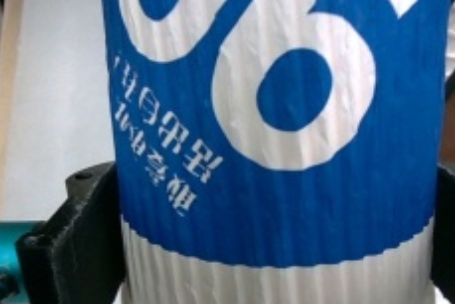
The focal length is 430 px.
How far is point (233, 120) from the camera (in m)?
0.07
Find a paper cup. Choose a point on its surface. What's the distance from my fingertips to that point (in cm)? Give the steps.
Where the fingertips would meet: at (272, 237), depth ~ 11.2 cm
Paper cup: at (277, 68), depth ~ 6.3 cm
Forward = object depth - fingertip depth = 6.3 - 11.2 = -4.9 cm
Right of the fingertips ~ -0.3 cm
Down from the fingertips ~ -2.8 cm
Total distance = sqrt(forward**2 + right**2 + down**2) = sqrt((-4.9)**2 + (-0.3)**2 + (-2.8)**2) = 5.7 cm
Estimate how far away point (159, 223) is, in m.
0.08
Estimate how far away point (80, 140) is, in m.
0.24
